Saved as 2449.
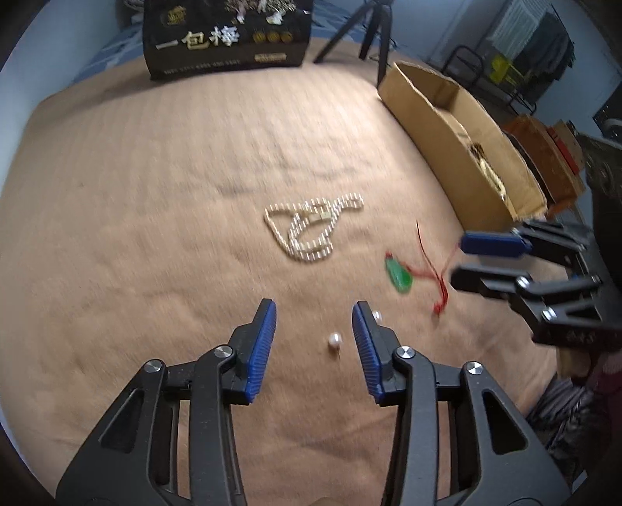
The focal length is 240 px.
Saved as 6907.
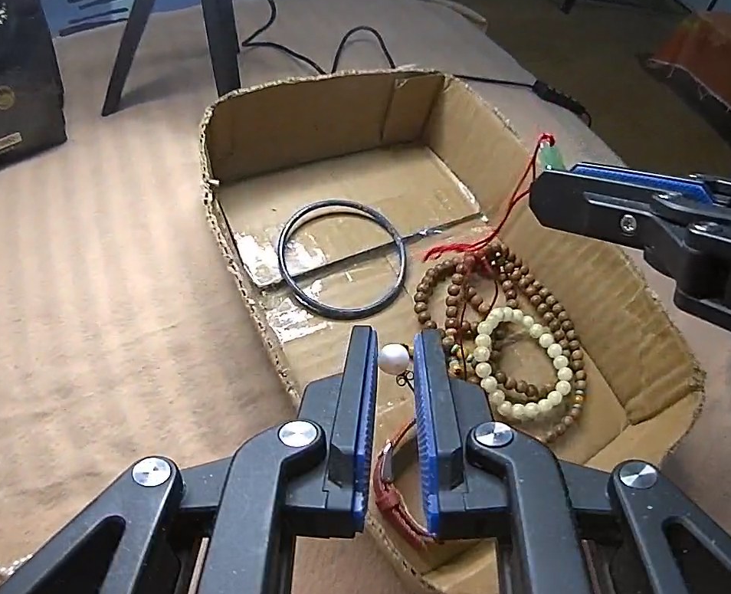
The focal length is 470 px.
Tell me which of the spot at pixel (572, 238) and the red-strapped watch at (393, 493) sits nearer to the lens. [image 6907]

red-strapped watch at (393, 493)

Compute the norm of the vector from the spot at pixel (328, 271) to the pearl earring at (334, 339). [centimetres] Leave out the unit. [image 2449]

5.0

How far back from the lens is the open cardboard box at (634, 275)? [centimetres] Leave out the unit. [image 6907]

21.9

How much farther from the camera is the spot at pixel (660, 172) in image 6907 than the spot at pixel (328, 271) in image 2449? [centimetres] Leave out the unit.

80.3

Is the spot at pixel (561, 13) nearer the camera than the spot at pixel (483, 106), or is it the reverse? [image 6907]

spot at pixel (483, 106)

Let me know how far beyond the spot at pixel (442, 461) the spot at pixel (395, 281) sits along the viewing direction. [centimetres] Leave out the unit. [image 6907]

18.0

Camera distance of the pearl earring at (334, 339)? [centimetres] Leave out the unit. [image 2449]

15.1

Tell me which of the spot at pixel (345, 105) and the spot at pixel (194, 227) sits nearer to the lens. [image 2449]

spot at pixel (194, 227)

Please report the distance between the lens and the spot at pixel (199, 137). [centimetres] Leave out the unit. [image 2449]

19.9

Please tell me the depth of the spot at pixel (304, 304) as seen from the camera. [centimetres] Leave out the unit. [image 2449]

16.1

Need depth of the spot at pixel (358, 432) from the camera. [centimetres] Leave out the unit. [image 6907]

8.7

